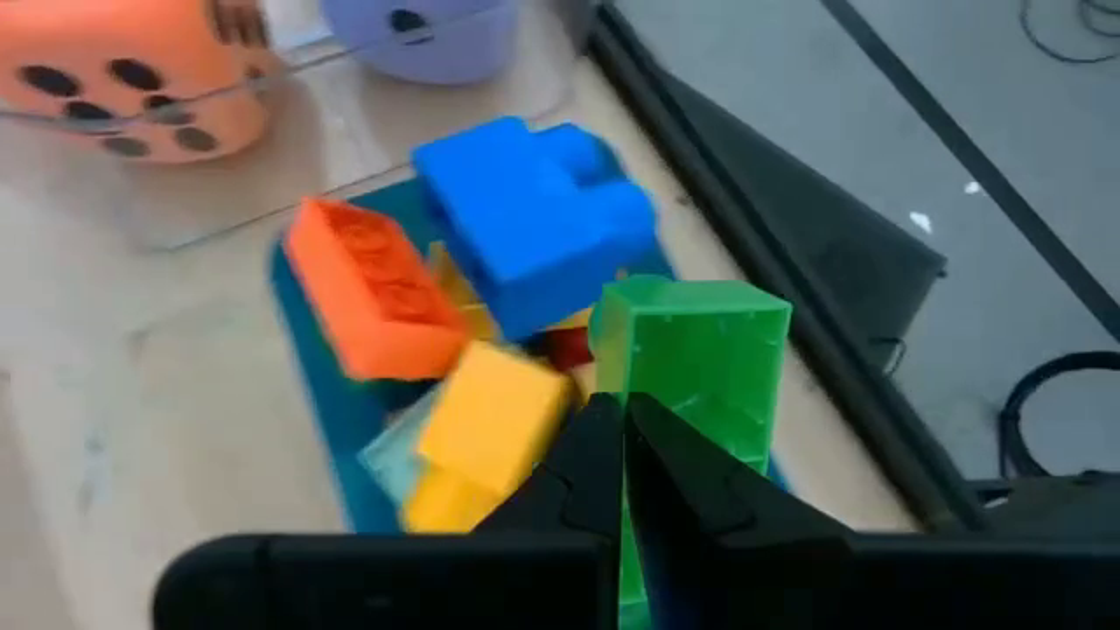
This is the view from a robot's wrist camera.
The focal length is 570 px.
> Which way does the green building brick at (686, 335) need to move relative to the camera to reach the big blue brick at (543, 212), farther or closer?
farther
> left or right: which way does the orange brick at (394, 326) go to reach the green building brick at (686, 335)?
right
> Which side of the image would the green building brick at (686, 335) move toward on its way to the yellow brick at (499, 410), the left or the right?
left
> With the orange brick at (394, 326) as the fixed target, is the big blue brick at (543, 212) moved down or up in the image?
down
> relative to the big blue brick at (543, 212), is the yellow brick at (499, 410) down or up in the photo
down
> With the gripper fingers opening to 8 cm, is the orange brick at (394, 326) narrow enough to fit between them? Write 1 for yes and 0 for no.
1
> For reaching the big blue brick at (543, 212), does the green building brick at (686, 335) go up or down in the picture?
up
